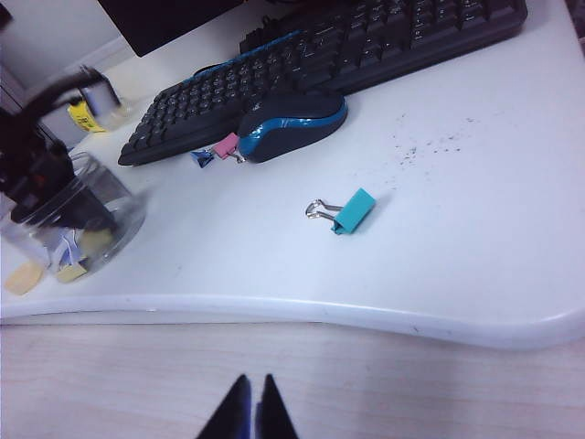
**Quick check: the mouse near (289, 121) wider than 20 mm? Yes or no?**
yes

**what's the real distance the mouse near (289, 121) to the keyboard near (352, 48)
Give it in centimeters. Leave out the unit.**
11.1

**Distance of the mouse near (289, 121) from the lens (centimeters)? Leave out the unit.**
32.5

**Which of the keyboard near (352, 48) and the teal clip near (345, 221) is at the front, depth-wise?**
teal clip

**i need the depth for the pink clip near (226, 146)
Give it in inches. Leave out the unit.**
15.9

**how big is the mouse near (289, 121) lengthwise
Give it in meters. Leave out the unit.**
0.091

